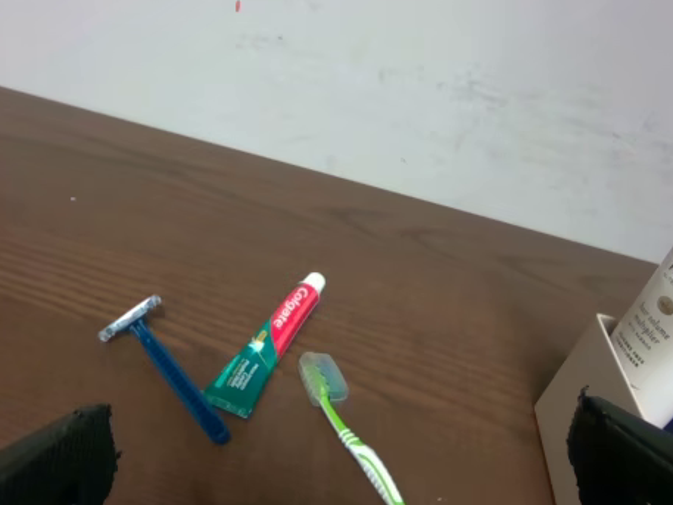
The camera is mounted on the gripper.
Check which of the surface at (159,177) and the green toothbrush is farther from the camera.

The surface at (159,177).

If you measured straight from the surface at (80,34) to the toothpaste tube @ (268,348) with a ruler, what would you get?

About 497 millimeters.

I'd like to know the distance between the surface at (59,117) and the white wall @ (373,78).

About 392 millimeters.

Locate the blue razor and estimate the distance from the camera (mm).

(173,368), 298 millimeters

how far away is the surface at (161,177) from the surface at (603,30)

About 493 millimeters.

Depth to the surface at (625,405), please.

About 240 millimeters.

